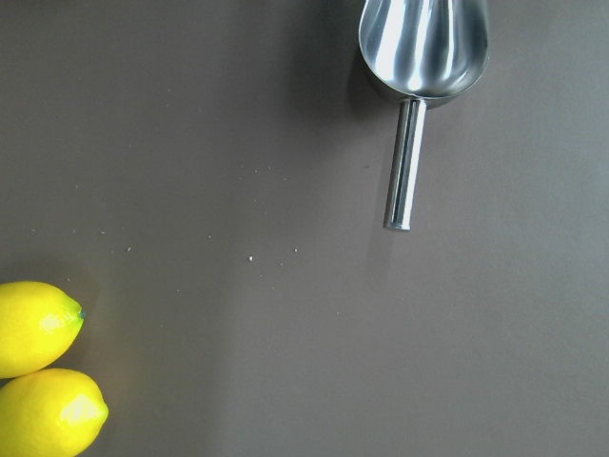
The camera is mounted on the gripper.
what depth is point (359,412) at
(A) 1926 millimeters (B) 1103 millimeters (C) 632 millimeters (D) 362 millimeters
(D) 362 millimeters
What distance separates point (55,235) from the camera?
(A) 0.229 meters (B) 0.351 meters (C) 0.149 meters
(B) 0.351 meters
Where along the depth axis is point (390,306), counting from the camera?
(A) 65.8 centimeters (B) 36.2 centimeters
(B) 36.2 centimeters
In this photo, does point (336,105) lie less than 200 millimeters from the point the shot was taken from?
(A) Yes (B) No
(B) No
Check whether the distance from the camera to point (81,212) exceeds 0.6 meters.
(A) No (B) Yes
(A) No
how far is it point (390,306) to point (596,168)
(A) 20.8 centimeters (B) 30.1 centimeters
(A) 20.8 centimeters
